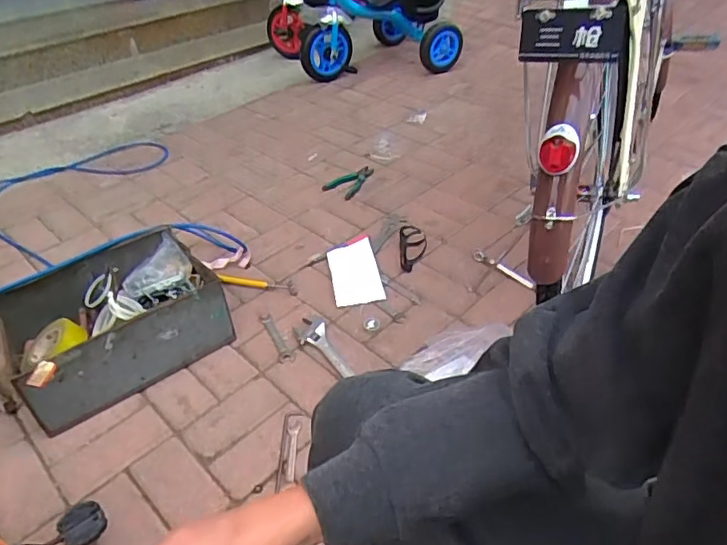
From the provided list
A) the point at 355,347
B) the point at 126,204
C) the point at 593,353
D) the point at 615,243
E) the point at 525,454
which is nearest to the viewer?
the point at 593,353

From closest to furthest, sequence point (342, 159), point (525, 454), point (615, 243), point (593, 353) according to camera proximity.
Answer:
1. point (593, 353)
2. point (525, 454)
3. point (615, 243)
4. point (342, 159)

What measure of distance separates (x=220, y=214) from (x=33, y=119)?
2.544 feet

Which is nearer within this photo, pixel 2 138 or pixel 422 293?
pixel 422 293

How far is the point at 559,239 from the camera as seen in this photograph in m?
0.740

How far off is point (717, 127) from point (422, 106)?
3.241ft

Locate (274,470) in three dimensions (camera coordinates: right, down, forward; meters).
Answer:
(-0.156, 0.348, 0.960)

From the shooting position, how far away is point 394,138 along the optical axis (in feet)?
5.875

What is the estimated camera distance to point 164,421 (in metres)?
1.034

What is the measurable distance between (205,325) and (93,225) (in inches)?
24.27

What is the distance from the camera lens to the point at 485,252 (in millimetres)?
1338

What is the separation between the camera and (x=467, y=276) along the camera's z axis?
1.312 metres

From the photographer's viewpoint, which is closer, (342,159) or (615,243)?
(615,243)

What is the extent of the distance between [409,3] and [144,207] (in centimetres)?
126.5

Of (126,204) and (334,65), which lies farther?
(334,65)

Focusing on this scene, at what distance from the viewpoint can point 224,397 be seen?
1075 millimetres

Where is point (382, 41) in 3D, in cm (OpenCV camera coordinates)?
(7.8, -93.6, 221.7)

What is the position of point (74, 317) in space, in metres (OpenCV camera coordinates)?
(-0.602, 0.094, 1.139)

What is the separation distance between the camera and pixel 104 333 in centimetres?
99.4

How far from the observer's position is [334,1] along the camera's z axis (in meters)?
1.775

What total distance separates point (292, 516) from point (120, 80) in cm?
207.1

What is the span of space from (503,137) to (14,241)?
1429 mm

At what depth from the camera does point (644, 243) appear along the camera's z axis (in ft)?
1.008
